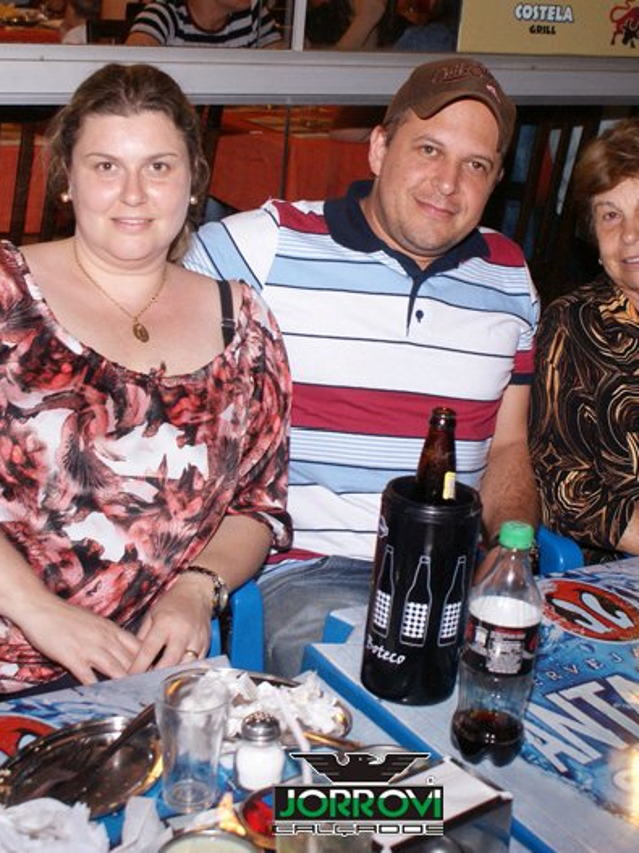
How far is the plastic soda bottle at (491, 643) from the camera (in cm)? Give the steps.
Edges: (518, 522), (483, 761)
Real size ≈ 21.9 cm
Apparent size = √((518 - 483)² + (761 - 522)²) = 242 px
Focal length ≈ 1490 px
Distance = focal length · real size / apparent size = 1490 · 21.9 / 242 = 134.8 cm
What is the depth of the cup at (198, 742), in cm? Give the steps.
Edges: (198, 668), (181, 814)
Real size ≈ 12.8 cm
Apparent size = √((198 - 181)² + (814 - 668)²) = 147 px
Distance = focal length · real size / apparent size = 1490 · 12.8 / 147 = 129.7 cm
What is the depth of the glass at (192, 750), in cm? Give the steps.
Edges: (195, 668), (194, 813)
Real size ≈ 12.6 cm
Apparent size = √((195 - 194)² + (813 - 668)²) = 145 px
Distance = focal length · real size / apparent size = 1490 · 12.6 / 145 = 129.5 cm
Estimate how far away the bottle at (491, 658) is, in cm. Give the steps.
Edges: (516, 520), (479, 763)
Real size ≈ 22.2 cm
Apparent size = √((516 - 479)² + (763 - 520)²) = 246 px
Distance = focal length · real size / apparent size = 1490 · 22.2 / 246 = 134.5 cm
